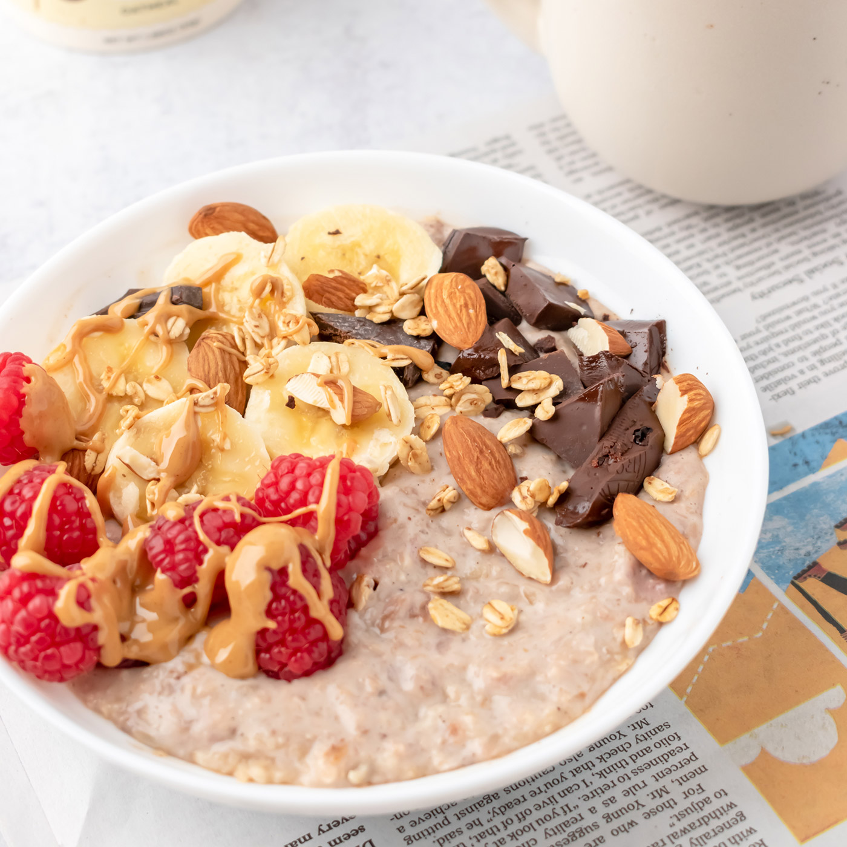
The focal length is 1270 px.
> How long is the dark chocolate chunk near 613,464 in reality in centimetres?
3.1 cm.
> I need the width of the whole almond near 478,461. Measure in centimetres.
1.2 cm.
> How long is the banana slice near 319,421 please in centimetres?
3.3 cm.
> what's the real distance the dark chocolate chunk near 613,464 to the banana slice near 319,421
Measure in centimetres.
5.9 cm.
